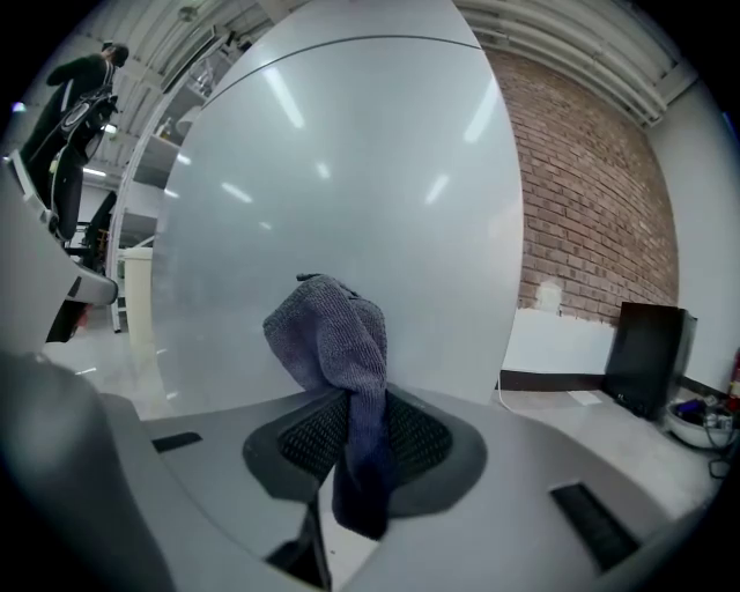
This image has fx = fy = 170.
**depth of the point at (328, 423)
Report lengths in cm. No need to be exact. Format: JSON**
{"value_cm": 8}

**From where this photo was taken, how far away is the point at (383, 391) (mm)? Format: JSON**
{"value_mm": 93}

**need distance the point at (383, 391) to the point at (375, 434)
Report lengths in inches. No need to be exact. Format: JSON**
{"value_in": 1}

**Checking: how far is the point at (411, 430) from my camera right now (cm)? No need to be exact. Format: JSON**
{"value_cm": 8}

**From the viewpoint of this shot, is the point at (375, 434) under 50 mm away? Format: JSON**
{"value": false}

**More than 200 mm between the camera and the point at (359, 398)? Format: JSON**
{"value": false}

